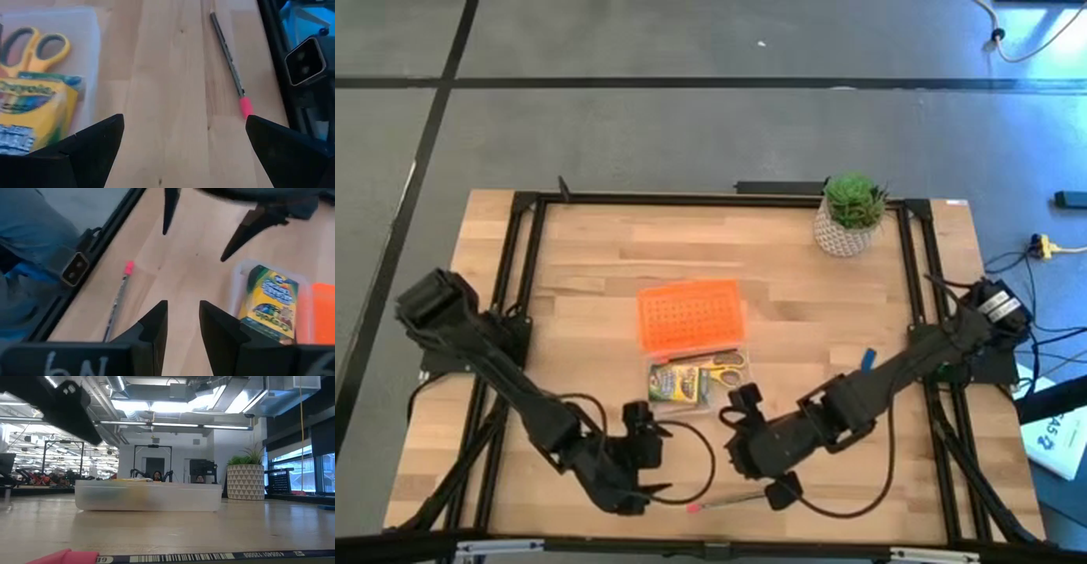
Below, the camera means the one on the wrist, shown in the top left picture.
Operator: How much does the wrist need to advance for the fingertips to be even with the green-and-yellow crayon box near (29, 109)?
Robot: 3.9 centimeters
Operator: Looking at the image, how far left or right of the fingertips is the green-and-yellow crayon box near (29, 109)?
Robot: Left: 13.5 centimeters
